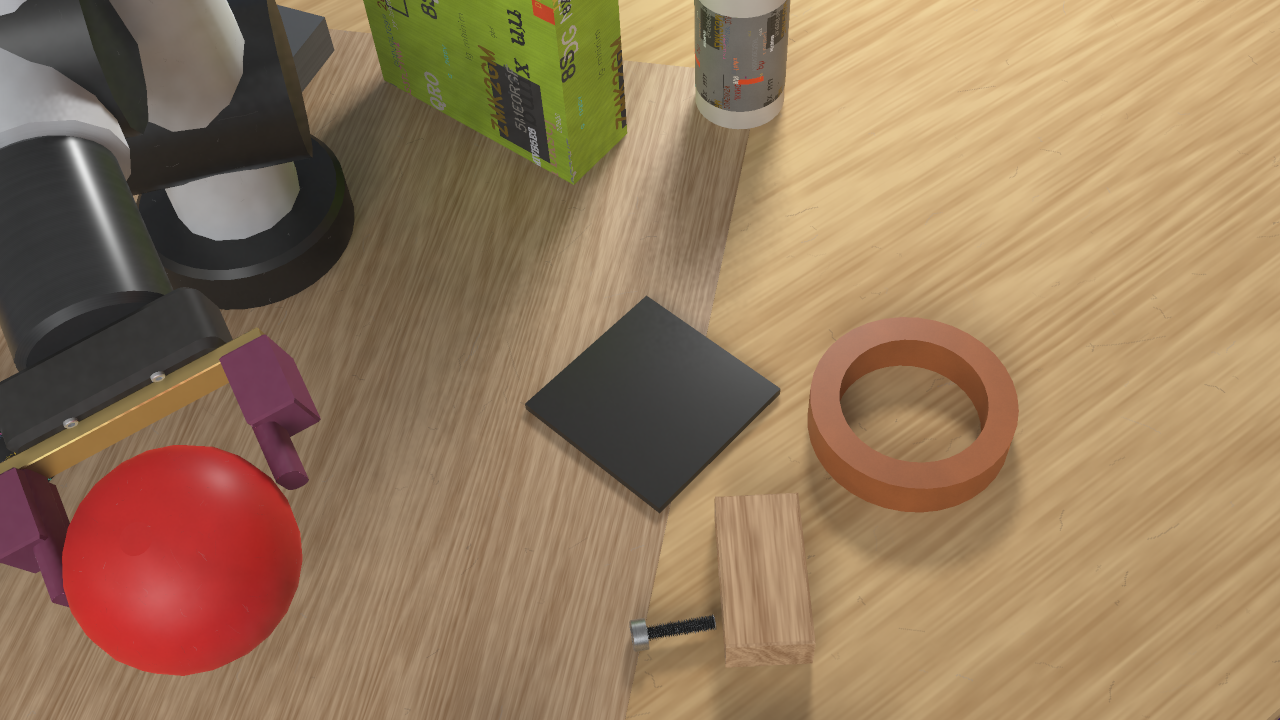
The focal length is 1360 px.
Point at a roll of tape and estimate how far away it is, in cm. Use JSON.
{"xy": [938, 357], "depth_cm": 72.8}
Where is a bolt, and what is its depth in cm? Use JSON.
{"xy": [666, 629], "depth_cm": 64.7}
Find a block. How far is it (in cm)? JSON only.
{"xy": [763, 581], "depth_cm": 64.3}
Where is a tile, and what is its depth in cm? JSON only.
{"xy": [652, 402], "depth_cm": 72.8}
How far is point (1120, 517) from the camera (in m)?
0.68
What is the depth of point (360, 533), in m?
0.69
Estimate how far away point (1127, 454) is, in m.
0.70
